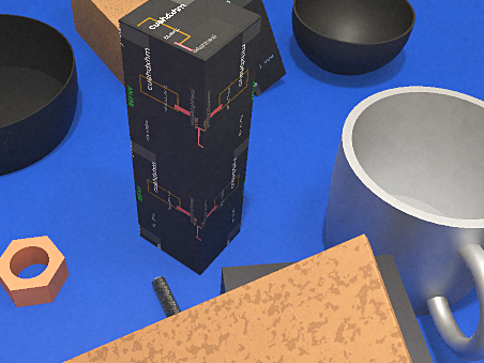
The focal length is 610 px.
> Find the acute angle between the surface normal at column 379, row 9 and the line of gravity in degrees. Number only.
75
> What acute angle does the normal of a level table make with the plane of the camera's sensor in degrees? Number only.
48
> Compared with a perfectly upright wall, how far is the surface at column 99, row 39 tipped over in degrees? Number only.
0
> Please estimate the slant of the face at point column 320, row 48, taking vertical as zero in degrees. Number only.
7
